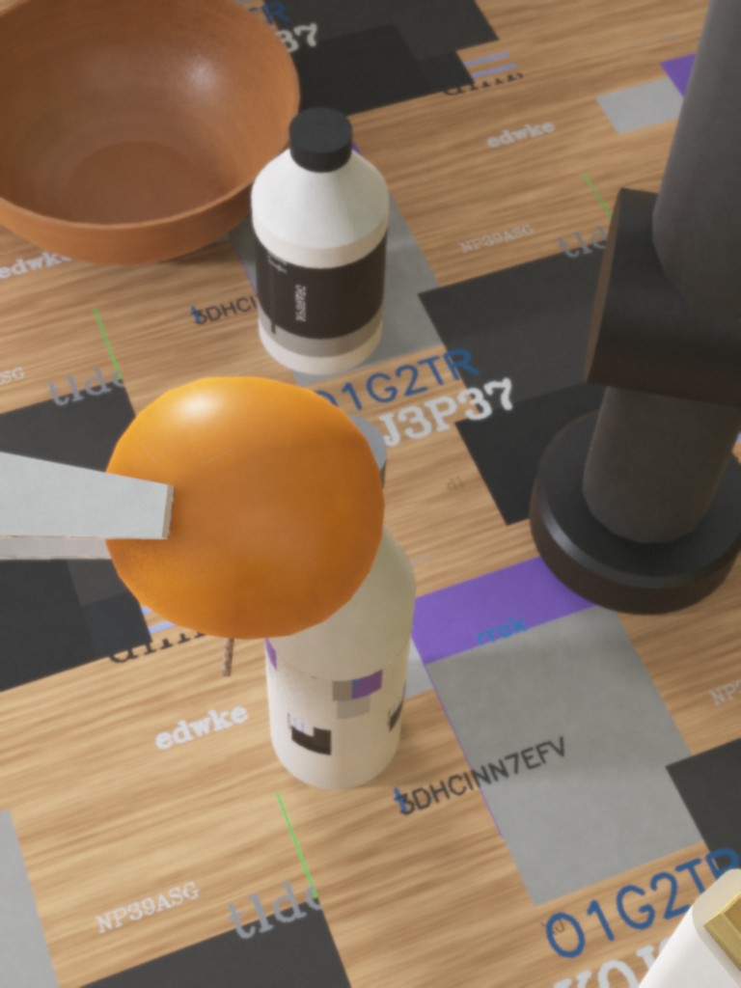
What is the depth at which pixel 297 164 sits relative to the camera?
2.311 ft

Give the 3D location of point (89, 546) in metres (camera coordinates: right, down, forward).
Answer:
(-0.083, 0.016, 0.442)

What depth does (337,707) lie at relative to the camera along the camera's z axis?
603 mm

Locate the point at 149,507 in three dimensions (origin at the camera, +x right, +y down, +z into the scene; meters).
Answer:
(-0.053, 0.003, 0.354)

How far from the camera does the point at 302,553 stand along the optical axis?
1.194ft

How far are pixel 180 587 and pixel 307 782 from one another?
1.089 ft

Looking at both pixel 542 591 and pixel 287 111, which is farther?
pixel 287 111

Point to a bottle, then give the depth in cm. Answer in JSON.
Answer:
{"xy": [320, 248], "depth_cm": 71.9}

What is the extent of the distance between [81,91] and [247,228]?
0.13m

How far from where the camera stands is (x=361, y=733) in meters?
0.63

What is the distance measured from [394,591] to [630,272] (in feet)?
0.50

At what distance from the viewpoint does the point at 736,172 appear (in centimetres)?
51.4

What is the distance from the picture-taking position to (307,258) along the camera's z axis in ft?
2.38

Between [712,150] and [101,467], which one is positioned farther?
[101,467]

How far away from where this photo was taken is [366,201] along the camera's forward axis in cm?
72.1

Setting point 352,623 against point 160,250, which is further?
point 160,250

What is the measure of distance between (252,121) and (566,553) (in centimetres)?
33.1

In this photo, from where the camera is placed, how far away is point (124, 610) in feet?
2.38
